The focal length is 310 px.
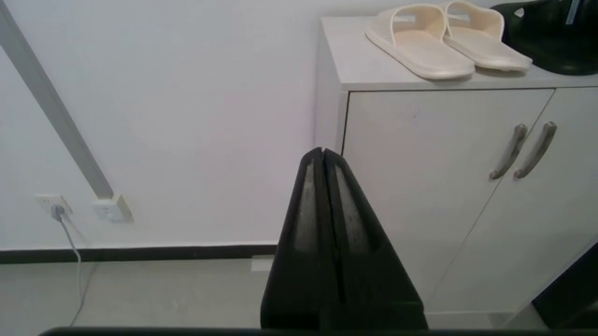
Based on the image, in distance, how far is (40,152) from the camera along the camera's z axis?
0.759m

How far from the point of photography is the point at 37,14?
568mm

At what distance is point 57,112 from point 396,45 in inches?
28.78

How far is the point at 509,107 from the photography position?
15.38 inches

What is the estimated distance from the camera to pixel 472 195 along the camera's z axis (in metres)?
0.491

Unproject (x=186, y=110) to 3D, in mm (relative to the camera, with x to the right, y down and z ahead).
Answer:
(-255, -143, 701)

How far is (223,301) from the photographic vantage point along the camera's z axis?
959 millimetres

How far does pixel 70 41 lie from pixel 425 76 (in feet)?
2.181

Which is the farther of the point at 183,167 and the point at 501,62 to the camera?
the point at 183,167

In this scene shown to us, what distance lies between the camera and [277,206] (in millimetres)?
913

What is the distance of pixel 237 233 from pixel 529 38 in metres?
0.861

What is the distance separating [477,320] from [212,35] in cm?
103.6

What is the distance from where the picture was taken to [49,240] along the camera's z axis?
97.7cm

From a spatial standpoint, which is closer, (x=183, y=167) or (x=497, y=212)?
(x=497, y=212)

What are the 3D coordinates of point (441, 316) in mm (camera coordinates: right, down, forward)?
(411, 411, 854)

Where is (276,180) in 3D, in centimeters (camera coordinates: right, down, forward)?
(-5.7, 2.3, 84.2)

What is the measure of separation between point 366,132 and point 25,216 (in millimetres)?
1051

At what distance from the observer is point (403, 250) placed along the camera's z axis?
58.8cm

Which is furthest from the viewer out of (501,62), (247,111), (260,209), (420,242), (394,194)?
(260,209)

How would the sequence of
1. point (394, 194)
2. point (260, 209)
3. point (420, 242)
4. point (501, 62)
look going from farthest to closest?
point (260, 209)
point (420, 242)
point (394, 194)
point (501, 62)

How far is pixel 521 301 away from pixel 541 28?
26.28 inches

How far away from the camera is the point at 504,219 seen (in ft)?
1.759

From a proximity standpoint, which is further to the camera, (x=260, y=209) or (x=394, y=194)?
(x=260, y=209)
